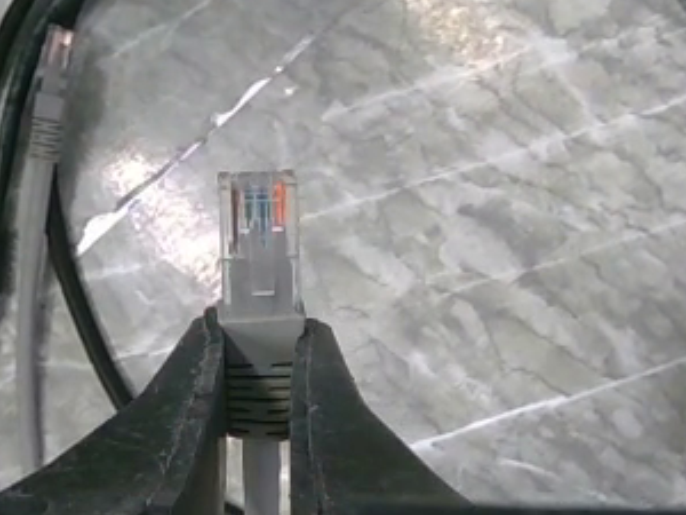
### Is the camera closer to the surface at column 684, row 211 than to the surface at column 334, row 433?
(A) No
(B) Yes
(A)

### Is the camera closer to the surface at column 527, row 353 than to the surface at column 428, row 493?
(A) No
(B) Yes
(A)

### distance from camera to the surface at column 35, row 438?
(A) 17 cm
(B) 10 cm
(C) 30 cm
(C)

